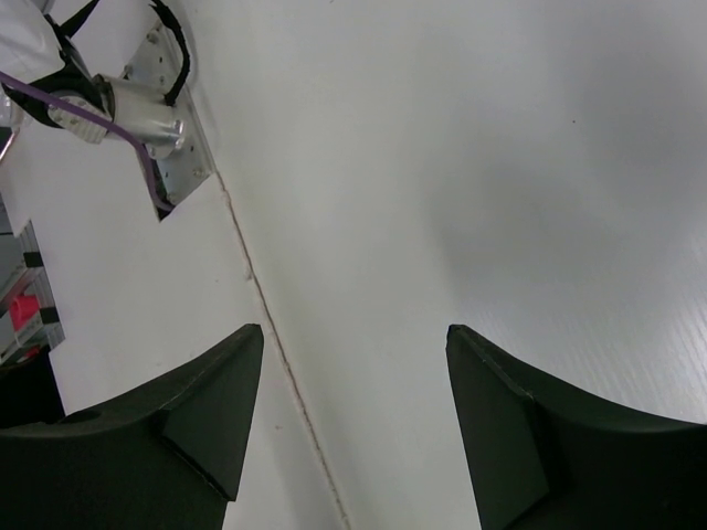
| the point at (517, 65) z-depth | 29.5 cm |
| sensor-to-point at (657, 387) distance | 26.9 cm |
| the point at (316, 431) vs the point at (679, 84) nearer | The point at (679, 84) |
| the point at (137, 512) depth from viewpoint | 6.7 cm |
| farther of the point at (613, 363) and the point at (159, 55) | The point at (159, 55) |
